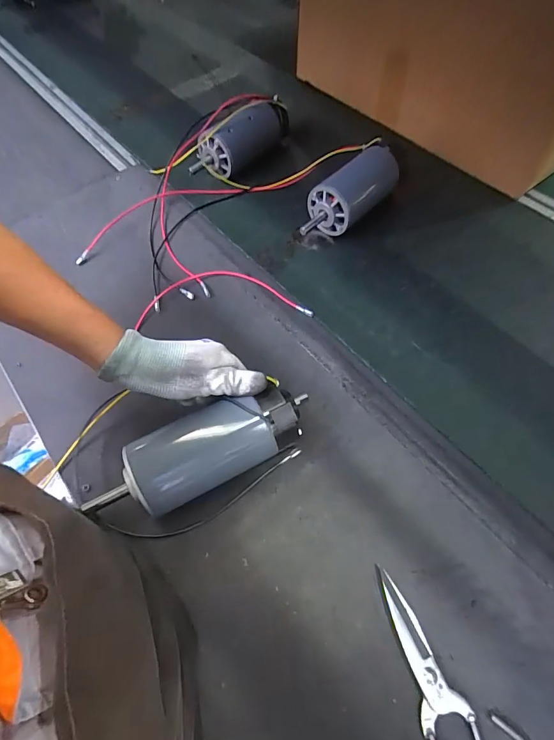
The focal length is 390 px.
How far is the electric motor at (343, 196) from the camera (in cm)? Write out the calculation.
Endpoints: (301, 233), (393, 154)
Physical size: about 18.2 cm
Apparent size = sqrt((393 - 301)^2 + (233 - 154)^2) = 121 px
Distance = focal length * physical size / apparent size = 390 * 18.2 / 121 = 58.7 cm
